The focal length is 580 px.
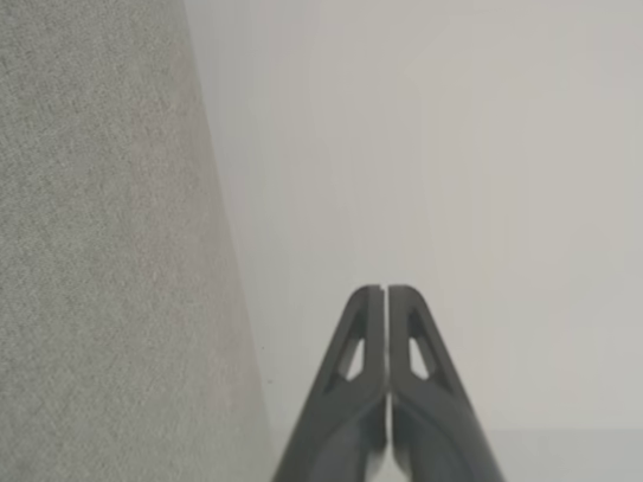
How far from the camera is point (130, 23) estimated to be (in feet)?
0.94

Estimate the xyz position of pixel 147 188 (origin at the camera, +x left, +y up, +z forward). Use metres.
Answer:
(0.085, 0.026, 0.299)

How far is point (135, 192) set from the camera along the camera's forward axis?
286mm

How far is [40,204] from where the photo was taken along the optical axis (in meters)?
0.22

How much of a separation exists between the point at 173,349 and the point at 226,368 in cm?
10.8

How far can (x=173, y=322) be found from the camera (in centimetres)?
32.7

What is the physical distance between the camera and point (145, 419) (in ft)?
0.97

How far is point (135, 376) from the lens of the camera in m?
0.28

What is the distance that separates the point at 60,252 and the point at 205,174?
0.16 meters

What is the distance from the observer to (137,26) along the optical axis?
0.29 m

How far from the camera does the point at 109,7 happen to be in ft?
0.88

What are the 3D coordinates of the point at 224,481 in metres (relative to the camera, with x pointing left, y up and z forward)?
(0.064, -0.161, 0.409)

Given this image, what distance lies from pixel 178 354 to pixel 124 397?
0.06m

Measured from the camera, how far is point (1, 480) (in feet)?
0.68

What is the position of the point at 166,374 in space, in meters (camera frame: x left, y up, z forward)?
(0.079, -0.069, 0.318)
